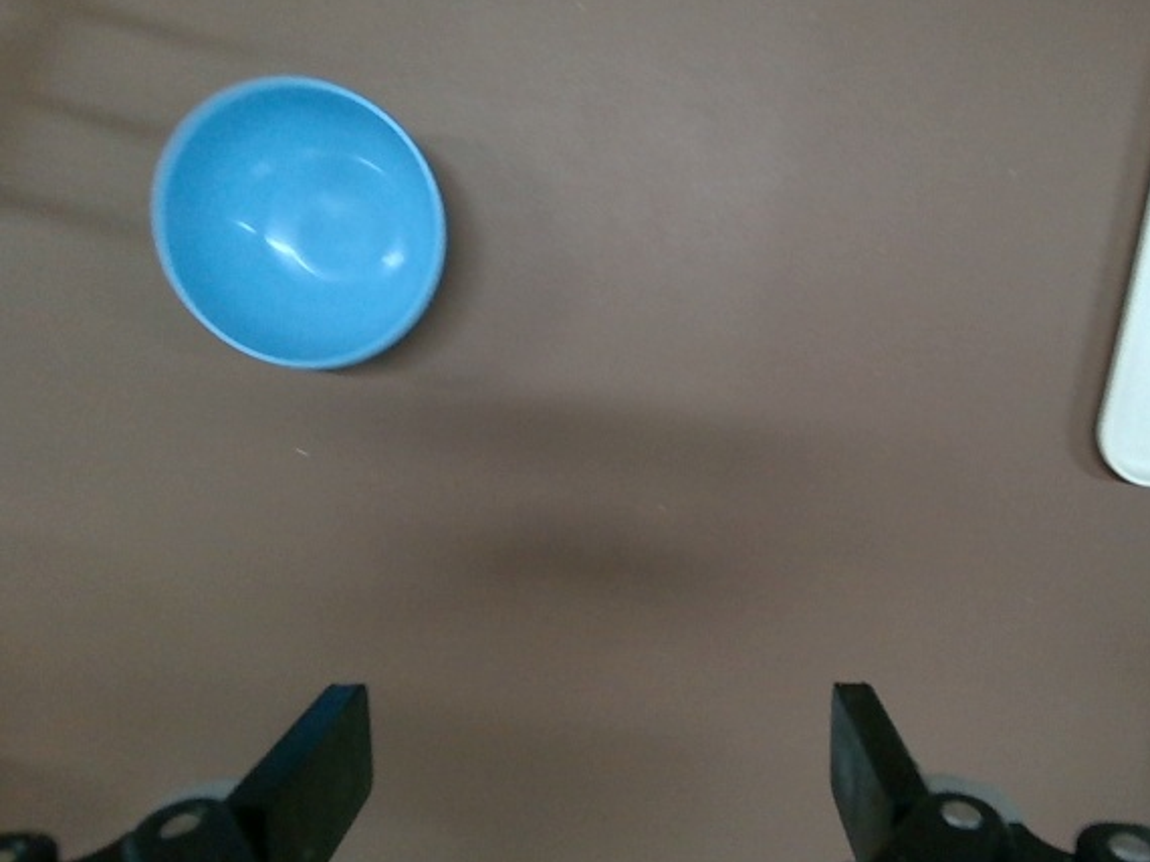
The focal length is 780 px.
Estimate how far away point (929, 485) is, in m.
0.463
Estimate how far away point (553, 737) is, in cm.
47.7
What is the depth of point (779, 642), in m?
0.474
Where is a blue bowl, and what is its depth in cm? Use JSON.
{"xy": [297, 208], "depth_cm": 40.6}
